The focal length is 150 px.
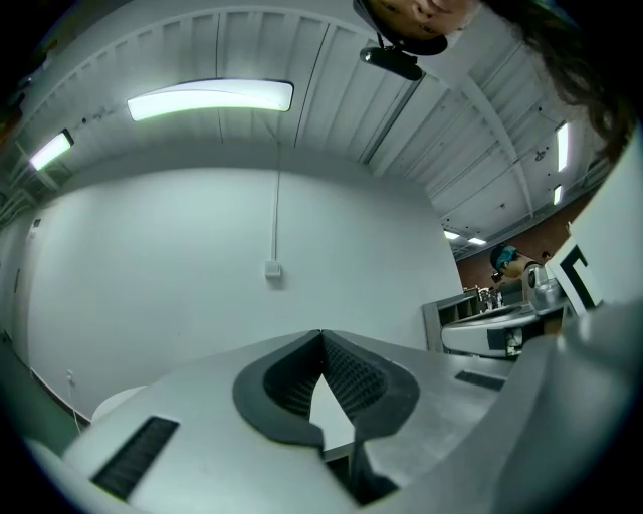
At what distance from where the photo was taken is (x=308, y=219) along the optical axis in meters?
1.105

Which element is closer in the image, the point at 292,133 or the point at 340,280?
the point at 340,280

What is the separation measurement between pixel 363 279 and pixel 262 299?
673mm

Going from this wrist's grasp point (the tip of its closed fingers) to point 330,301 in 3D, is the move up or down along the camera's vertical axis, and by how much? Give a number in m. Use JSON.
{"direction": "down", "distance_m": 0.228}

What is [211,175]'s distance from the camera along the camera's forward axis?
100.9 cm

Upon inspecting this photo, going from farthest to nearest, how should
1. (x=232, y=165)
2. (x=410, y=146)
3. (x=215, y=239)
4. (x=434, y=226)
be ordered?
(x=434, y=226) > (x=410, y=146) > (x=232, y=165) > (x=215, y=239)

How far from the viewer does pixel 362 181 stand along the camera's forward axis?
1.513 meters

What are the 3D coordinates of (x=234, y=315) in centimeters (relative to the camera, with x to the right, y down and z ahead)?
(-46.5, 32.3, 72.7)

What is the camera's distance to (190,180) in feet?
3.068

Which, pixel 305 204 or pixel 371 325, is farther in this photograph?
pixel 305 204

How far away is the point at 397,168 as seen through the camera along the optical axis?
165.1 centimetres

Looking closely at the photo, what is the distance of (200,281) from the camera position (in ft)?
2.401

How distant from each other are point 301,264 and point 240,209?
23.12 inches

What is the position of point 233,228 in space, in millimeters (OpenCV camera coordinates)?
(-570, -183, 908)

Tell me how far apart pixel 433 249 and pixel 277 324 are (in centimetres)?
169.5

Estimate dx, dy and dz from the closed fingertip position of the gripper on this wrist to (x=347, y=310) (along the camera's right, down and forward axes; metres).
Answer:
(0.159, 0.292, 0.812)

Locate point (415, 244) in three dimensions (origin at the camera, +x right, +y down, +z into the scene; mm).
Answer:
(949, -118, 1377)

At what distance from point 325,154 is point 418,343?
198.5cm

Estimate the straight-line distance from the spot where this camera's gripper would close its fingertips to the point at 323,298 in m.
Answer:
0.826

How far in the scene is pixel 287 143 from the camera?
127.8cm

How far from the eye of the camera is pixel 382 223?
1.332 m

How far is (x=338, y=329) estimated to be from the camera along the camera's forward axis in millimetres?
860

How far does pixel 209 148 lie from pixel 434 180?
2.864 metres

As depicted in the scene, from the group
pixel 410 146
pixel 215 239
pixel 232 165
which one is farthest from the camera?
pixel 410 146

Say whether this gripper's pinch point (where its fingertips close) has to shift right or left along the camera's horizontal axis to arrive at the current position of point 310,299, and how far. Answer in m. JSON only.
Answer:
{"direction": "left", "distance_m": 0.066}

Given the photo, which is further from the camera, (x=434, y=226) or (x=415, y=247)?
(x=434, y=226)

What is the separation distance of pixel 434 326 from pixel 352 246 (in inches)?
35.44
